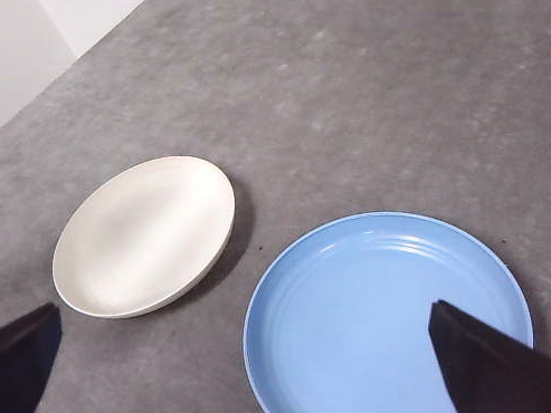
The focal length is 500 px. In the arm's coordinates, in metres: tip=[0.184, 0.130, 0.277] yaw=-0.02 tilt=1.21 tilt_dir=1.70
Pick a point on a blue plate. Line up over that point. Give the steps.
Blue plate: at (381, 333)
Where the gripper would land: below the picture
Gap right in the picture ≈ 0.011 m
Gap up in the picture ≈ 0.135 m
Picture right, in the arm's axes = (cos(yaw), sin(yaw)) = (cos(-0.02), sin(-0.02)) = (1.000, -0.020)
Picture up, in the arm's axes = (-sin(yaw), cos(yaw)) = (0.020, 1.000)
Move = gap right * picture right + gap up * picture up = 0.011 * (1.000, -0.020) + 0.135 * (0.020, 1.000) = (0.014, 0.135) m
New position = tip + move = (0.184, 0.130) + (0.014, 0.135) = (0.198, 0.265) m
Length of the move = sqrt(0.014^2 + 0.135^2) = 0.136 m
Already lined up (within 0.02 m)? 0.136 >= 0.02, so no
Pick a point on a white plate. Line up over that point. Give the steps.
White plate: at (144, 234)
Where the gripper would land: below the picture
Gap right in the picture ≈ -0.208 m
Gap up in the picture ≈ 0.293 m
Picture right, in the arm's axes = (cos(yaw), sin(yaw)) = (cos(-0.02), sin(-0.02)) = (1.000, -0.020)
Picture up, in the arm's axes = (-sin(yaw), cos(yaw)) = (0.020, 1.000)
Move = gap right * picture right + gap up * picture up = -0.208 * (1.000, -0.020) + 0.293 * (0.020, 1.000) = (-0.202, 0.297) m
New position = tip + move = (0.184, 0.130) + (-0.202, 0.297) = (-0.018, 0.427) m
Length of the move = sqrt((-0.202)^2 + 0.297^2) = 0.359 m
Already lined up (within 0.02 m)? 0.359 >= 0.02, so no
